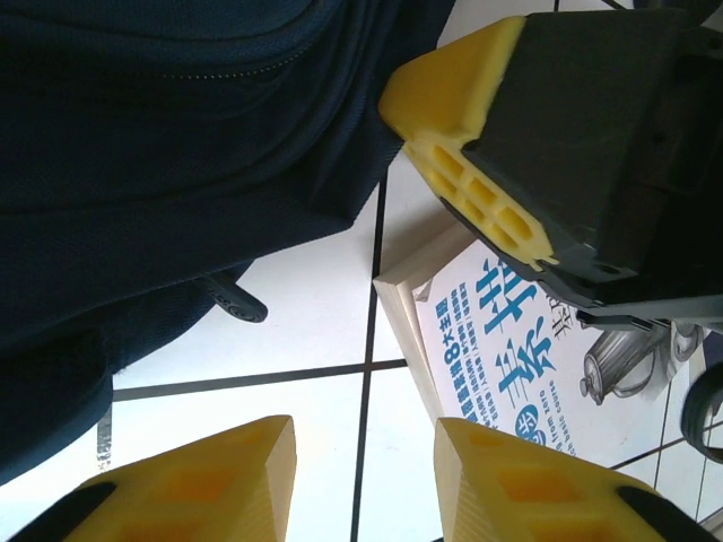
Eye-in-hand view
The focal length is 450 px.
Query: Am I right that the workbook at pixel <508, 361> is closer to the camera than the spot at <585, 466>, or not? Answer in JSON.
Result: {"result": false}
